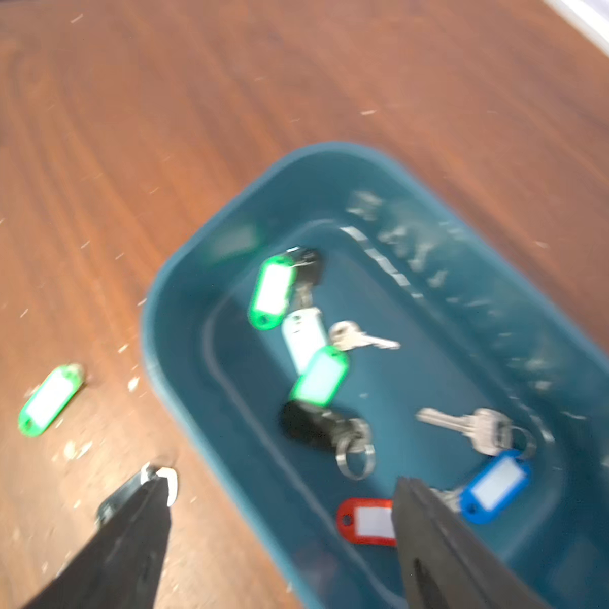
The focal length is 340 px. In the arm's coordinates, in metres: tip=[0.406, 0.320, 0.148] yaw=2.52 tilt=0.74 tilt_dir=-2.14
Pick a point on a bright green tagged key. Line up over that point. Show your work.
Bright green tagged key: at (276, 273)
Going straight down, the gripper lands at: (276, 449)
Error right in the image ≈ 0.001 m
Error up in the image ≈ 0.105 m
Image right, in the arm's axes = (cos(yaw), sin(yaw)) = (cos(2.52), sin(2.52)) = (-0.813, 0.582)
Image up, in the arm's axes = (-sin(yaw), cos(yaw)) = (-0.582, -0.813)
Move = error right * image right + error up * image up = 0.001 * (-0.813, 0.582) + 0.105 * (-0.582, -0.813) = (-0.062, -0.085) m
Target = tip + move = (0.406, 0.320) + (-0.062, -0.085) = (0.344, 0.235) m
Distance to move = sqrt((-0.062)^2 + (-0.085)^2) = 0.105 m
Lined up before the move (within 0.02 m)? 0.105 >= 0.02, so no
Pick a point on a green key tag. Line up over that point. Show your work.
Green key tag: at (60, 385)
Going straight down, the gripper lands at: (276, 449)
Error right in the image ≈ -0.149 m
Error up in the image ≈ 0.036 m
Image right, in the arm's axes = (cos(yaw), sin(yaw)) = (cos(2.52), sin(2.52)) = (-0.813, 0.582)
Image up, in the arm's axes = (-sin(yaw), cos(yaw)) = (-0.582, -0.813)
Move = error right * image right + error up * image up = -0.149 * (-0.813, 0.582) + 0.036 * (-0.582, -0.813) = (0.100, -0.116) m
Target = tip + move = (0.406, 0.320) + (0.100, -0.116) = (0.506, 0.204) m
Distance to move = sqrt(0.100^2 + (-0.116)^2) = 0.153 m
Lined up before the move (within 0.02 m)? 0.153 >= 0.02, so no
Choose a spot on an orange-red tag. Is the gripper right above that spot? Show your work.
Orange-red tag: at (365, 525)
Going straight down, the gripper lands at: (276, 449)
Error right in the image ≈ 0.051 m
Error up in the image ≈ -0.037 m
Image right, in the arm's axes = (cos(yaw), sin(yaw)) = (cos(2.52), sin(2.52)) = (-0.813, 0.582)
Image up, in the arm's axes = (-sin(yaw), cos(yaw)) = (-0.582, -0.813)
Move = error right * image right + error up * image up = 0.051 * (-0.813, 0.582) + (-0.037) * (-0.582, -0.813) = (-0.020, 0.060) m
Target = tip + move = (0.406, 0.320) + (-0.020, 0.060) = (0.386, 0.380) m
Distance to move = sqrt((-0.020)^2 + 0.060^2) = 0.063 m
Lined up (within 0.02 m)? 0.063 >= 0.02, so no
